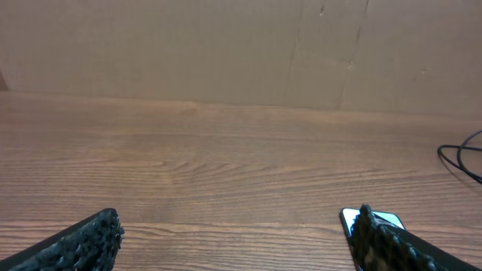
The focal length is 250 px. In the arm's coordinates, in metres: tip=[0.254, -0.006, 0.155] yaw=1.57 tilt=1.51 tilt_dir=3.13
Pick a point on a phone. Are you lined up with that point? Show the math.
Phone: pixel (349, 213)
Going straight down, the gripper lands: below the image
Offset right in the image: about 0.157 m
Offset up in the image: about 0.160 m
Image right, in the arm's axes = (cos(yaw), sin(yaw)) = (cos(1.57), sin(1.57)) = (0.001, 1.000)
Image up, in the arm's axes = (-sin(yaw), cos(yaw)) = (-1.000, 0.001)
Move = offset right * image right + offset up * image up = 0.157 * (0.001, 1.000) + 0.160 * (-1.000, 0.001) = (-0.160, 0.157) m
Target = tip + move = (0.254, -0.006) + (-0.160, 0.157) = (0.094, 0.151) m
Distance to move = sqrt((-0.160)^2 + 0.157^2) = 0.224 m
Lined up (within 0.02 m)? 0.224 >= 0.02, so no
